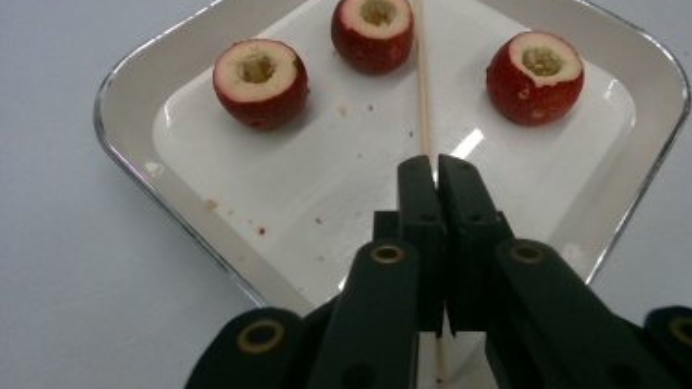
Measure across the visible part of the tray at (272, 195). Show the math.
Actual size ≈ 17.9 cm
Edge pixels: (108, 153), (687, 85)
Size in pixels = √((687 - 108)² + (153 - 85)²) = 583 px
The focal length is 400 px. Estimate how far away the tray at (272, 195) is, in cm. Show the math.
Depth = focal length · actual size / size in pixels = 400 · 17.9 / 583 = 12.3 cm
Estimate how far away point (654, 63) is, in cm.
14.1
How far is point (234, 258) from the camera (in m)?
0.109
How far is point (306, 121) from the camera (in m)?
0.138
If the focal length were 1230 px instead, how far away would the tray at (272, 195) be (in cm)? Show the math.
Depth = focal length · actual size / size in pixels = 1230 · 17.9 / 583 = 37.8 cm
